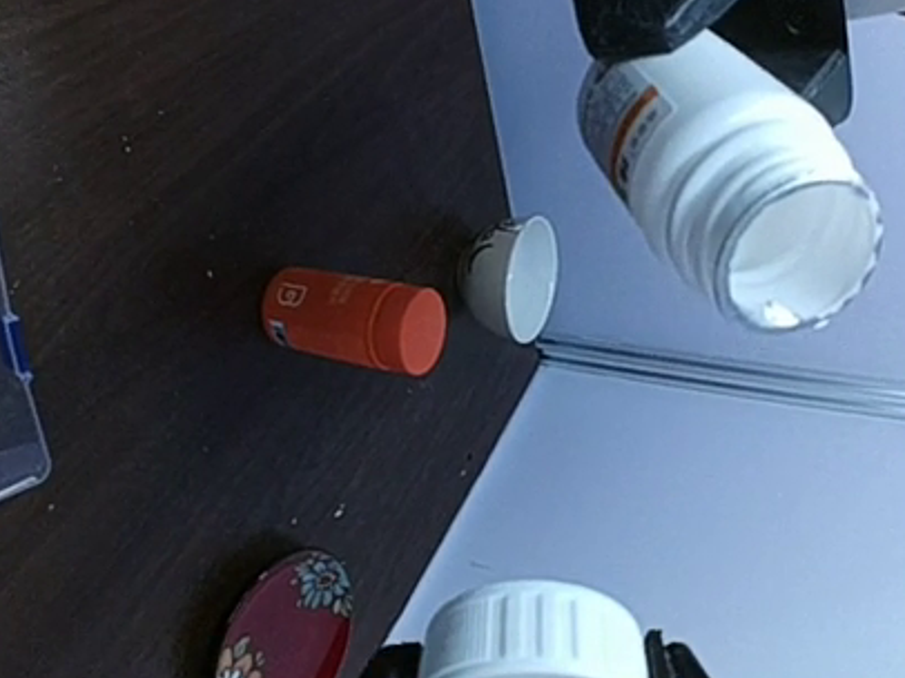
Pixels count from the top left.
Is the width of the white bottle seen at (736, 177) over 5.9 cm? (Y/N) N
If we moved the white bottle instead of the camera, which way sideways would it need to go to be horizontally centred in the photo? left
